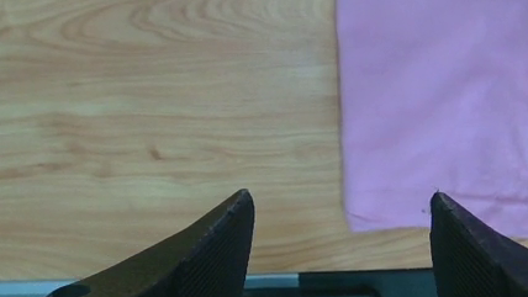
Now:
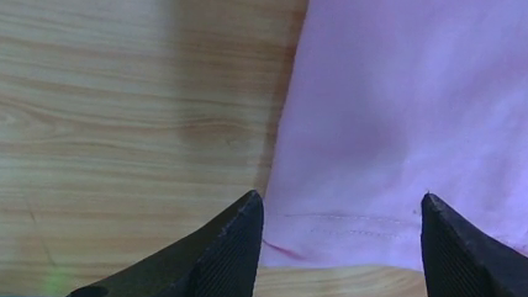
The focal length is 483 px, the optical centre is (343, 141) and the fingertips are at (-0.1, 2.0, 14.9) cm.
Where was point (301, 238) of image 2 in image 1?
[370, 208]
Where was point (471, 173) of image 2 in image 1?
[465, 152]
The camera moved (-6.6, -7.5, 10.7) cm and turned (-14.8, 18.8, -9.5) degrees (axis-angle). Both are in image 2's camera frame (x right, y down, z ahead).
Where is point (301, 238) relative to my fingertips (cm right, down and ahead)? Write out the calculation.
Match in image 1: (370, 208)
Lens distortion: small
Without the rotation = (370, 208) rotated by (14.8, -18.8, 9.5) degrees = (207, 72)
Disparity in y = 72 - 238 = -166 px
Pixels from centre = 72 - 141 = -69 px
Depth = (focal length * move down - pixels from centre * move ahead) / disparity = (483 * (-7.5) - (-69) * 10.7) / (-166) = (-3622.5 - (-738.3)) / (-166) = -2884.2 / (-166) = 17.4 cm
Right of the camera = (x - centre x) * depth / focal length = (301 - 343) * 17.4 / 483 = -1.5 cm
Down from the camera = (y - centre y) * depth / focal length = (238 - 141) * 17.4 / 483 = 3.5 cm
Offset = (right, down, depth) - fingertips = (-1.5, 3.5, 17.4) - (-0.1, 2.0, 14.9) = (-1.4, 1.5, 2.5) cm
Would closing now pinch that exact spot? no
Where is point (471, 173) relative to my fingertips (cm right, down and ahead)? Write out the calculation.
Match in image 1: (465, 152)
Lens distortion: small
Without the rotation = (465, 152) rotated by (14.8, -18.8, 9.5) degrees = (312, 33)
Disparity in x = 312 - 471 = -159 px
Pixels from centre = 312 - 343 = -31 px
Depth = (focal length * move right - pixels from centre * move ahead) / disparity = (483 * (-6.6) - (-31) * 10.7) / (-159) = (-3187.8 - (-331.7)) / (-159) = -2856.1 / (-159) = 18.0 cm
Right of the camera = (x - centre x) * depth / focal length = (471 - 343) * 18.0 / 483 = 4.8 cm
Down from the camera = (y - centre y) * depth / focal length = (173 - 141) * 18.0 / 483 = 1.2 cm
Offset = (right, down, depth) - fingertips = (4.8, 1.2, 18.0) - (-0.1, 2.0, 14.9) = (4.9, -0.8, 3.1) cm
Would closing now pinch that exact spot? no
